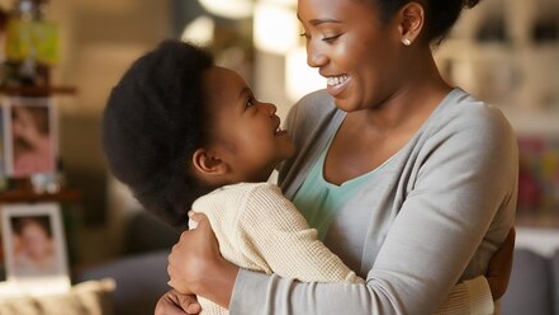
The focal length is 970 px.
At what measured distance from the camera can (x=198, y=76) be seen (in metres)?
1.47

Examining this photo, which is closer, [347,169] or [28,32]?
[347,169]

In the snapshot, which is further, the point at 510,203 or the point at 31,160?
the point at 31,160

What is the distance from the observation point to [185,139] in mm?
1446

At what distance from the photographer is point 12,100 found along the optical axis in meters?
2.87

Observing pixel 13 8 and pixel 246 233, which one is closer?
pixel 246 233

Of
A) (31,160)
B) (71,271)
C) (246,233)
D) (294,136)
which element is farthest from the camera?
(71,271)

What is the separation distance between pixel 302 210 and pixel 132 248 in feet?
14.6

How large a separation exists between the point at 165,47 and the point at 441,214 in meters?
0.52

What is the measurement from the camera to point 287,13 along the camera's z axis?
5.30 m

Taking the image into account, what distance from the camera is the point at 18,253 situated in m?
2.91

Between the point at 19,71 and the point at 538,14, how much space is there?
390 centimetres

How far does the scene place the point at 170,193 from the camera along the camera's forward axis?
148 cm

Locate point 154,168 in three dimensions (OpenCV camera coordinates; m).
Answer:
(-0.19, 0.02, 1.45)

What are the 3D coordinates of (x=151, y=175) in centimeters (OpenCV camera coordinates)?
(-19, 3, 146)

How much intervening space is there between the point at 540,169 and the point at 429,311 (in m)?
5.11

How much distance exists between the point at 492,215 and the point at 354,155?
0.85ft

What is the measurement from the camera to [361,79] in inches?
53.1

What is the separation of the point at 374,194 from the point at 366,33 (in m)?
0.22

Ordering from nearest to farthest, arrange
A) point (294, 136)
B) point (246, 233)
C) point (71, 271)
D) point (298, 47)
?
point (246, 233)
point (294, 136)
point (71, 271)
point (298, 47)

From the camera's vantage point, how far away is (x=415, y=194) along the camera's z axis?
1268 millimetres

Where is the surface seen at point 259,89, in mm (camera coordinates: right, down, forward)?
(-112, -374, 5357)

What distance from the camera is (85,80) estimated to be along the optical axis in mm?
5836
